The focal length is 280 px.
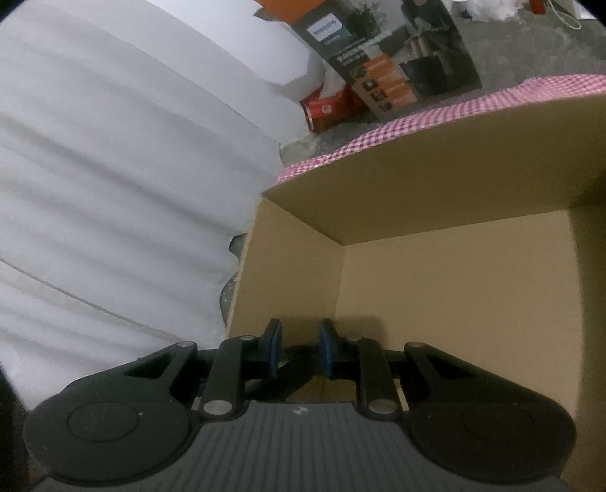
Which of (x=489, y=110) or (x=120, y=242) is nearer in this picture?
(x=489, y=110)

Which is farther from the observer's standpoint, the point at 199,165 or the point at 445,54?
the point at 199,165

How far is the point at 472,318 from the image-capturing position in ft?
0.567

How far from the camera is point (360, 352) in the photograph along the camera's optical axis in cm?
8.8

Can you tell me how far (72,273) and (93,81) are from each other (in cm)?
70.0

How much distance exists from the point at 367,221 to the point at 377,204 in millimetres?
27

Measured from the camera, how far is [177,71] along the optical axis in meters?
0.902

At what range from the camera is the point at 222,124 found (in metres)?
1.051

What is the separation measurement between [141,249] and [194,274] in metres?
0.250

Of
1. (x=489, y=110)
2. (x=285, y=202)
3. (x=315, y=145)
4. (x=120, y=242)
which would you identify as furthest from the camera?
(x=315, y=145)

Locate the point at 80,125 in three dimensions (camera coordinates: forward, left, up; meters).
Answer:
(0.674, 0.775, 0.464)

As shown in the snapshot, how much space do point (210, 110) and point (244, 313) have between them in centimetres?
112.0

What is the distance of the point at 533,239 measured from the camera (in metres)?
0.154

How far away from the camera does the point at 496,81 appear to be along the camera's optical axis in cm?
63.1

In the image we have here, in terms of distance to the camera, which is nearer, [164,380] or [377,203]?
[164,380]

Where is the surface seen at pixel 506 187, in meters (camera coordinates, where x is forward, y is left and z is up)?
(0.145, -0.134, 0.046)

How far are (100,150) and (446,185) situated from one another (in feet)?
3.443

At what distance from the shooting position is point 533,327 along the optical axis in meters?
0.138

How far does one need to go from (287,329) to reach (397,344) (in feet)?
0.287

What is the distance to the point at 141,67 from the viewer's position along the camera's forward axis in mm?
788

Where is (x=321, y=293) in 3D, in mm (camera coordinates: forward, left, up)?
(231, -16, -30)

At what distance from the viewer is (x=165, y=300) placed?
98.1 cm

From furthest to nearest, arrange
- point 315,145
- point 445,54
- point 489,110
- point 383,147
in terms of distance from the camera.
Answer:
point 315,145 > point 445,54 > point 383,147 > point 489,110
